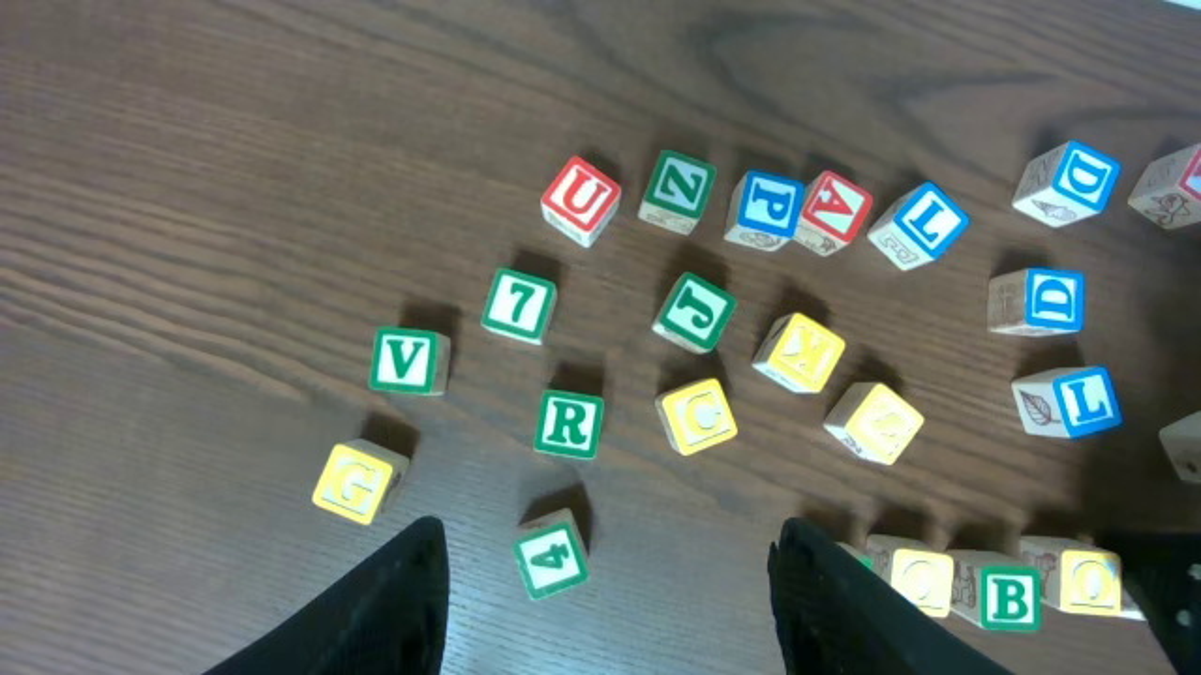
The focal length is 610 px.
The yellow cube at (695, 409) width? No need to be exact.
3 centimeters.
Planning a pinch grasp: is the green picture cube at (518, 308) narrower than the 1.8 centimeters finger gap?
No.
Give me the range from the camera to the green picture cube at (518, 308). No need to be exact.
29 centimeters.
